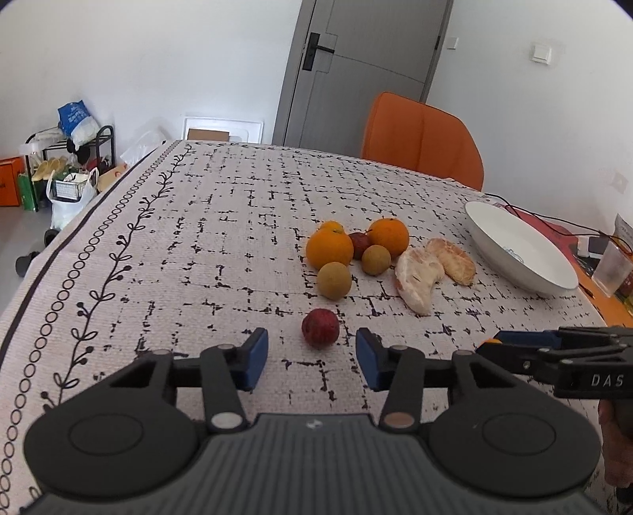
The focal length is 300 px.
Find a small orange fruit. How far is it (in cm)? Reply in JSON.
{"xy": [387, 233], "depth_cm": 26.7}
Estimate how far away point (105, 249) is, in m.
0.200
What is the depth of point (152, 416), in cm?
5.4
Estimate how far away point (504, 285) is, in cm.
29.5
